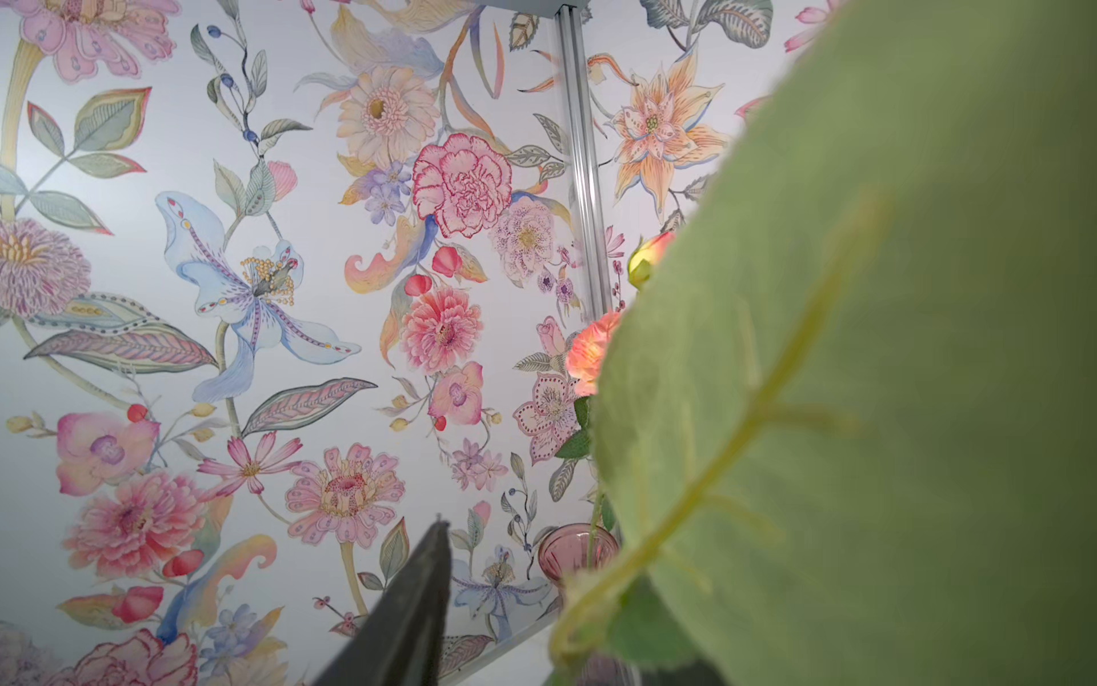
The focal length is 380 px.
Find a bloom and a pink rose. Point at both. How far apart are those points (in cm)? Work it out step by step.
Bloom: at (340, 491), depth ≈ 54.7 cm
Pink rose: at (463, 175), depth ≈ 59.0 cm
Difference across the image ≈ 46.8 cm
Depth difference = 59.0 - 54.7 = 4.3 cm
Straight-line distance = √(difference across the image² + depth difference²) = √(46.8² + 4.3²) = 47.0 cm
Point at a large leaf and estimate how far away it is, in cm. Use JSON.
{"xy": [299, 406], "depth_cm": 51.7}
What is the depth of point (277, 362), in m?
0.504
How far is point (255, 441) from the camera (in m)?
0.500
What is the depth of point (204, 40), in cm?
44.5
